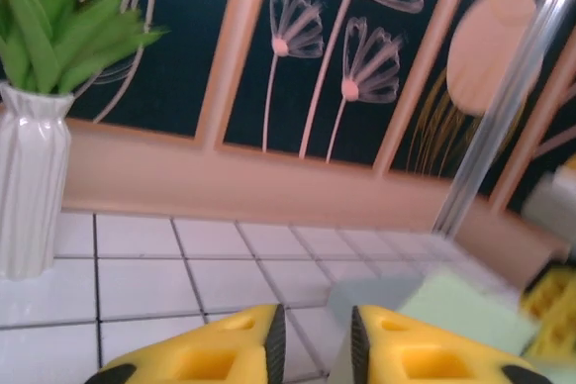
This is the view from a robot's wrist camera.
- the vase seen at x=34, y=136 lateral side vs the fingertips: Left
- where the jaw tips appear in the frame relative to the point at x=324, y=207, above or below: Below
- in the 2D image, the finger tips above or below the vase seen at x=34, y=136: Below
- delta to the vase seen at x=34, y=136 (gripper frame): Left: 23.8 cm / down: 4.0 cm / forward: 24.0 cm
